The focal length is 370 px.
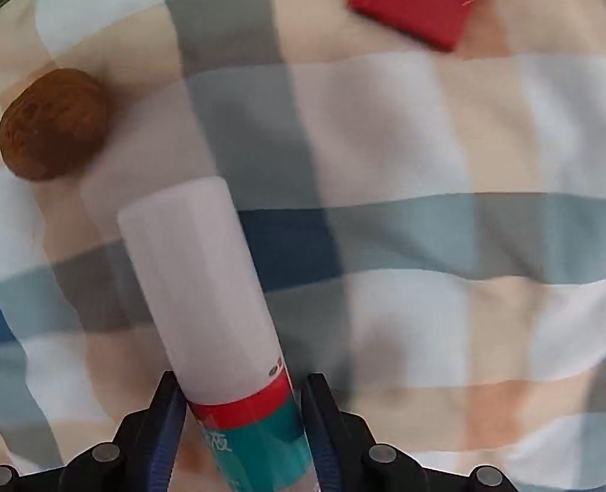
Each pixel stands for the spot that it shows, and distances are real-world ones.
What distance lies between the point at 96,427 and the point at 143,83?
0.127m

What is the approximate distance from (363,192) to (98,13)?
92 millimetres

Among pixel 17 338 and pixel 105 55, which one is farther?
pixel 17 338

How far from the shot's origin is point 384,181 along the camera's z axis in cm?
9.6

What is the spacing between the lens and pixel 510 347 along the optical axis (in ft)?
0.363

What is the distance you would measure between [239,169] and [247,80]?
2.5 centimetres

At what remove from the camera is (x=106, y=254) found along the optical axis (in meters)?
0.103

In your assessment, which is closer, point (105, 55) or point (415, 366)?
point (105, 55)

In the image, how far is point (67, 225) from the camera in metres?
0.100

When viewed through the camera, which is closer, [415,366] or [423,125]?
[423,125]

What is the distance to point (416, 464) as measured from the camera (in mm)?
66

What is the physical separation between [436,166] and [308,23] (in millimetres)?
50

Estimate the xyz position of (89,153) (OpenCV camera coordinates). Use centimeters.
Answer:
(-6.1, -2.9, 9.3)

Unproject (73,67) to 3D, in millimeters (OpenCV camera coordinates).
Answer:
(-66, -57, 87)

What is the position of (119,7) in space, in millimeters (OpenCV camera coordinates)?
(-48, -71, 80)

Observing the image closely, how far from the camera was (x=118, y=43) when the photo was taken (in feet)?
0.278

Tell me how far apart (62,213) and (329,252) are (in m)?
0.084

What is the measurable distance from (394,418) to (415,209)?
70mm

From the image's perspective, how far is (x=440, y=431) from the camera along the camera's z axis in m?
0.117

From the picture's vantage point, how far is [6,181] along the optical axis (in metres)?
0.094

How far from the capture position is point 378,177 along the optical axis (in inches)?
3.76
